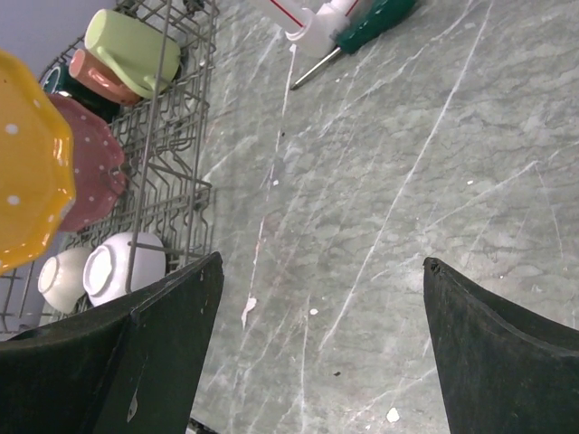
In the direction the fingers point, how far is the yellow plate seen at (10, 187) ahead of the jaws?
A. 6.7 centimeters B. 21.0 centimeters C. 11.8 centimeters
C

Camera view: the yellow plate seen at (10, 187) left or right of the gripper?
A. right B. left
B

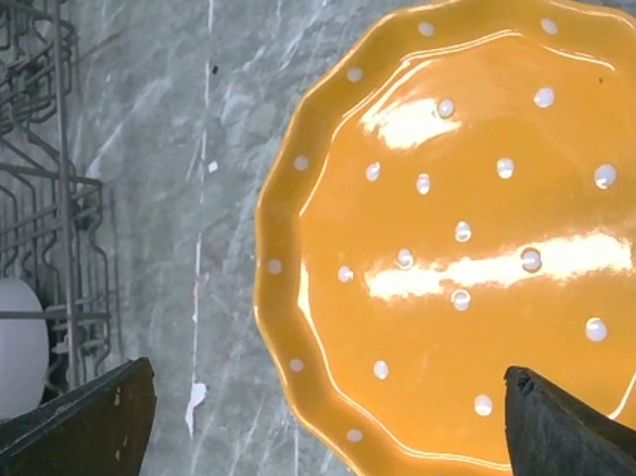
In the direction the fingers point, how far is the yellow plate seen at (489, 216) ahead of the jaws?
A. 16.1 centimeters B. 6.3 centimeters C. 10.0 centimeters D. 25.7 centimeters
C

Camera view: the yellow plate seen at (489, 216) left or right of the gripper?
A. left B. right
B

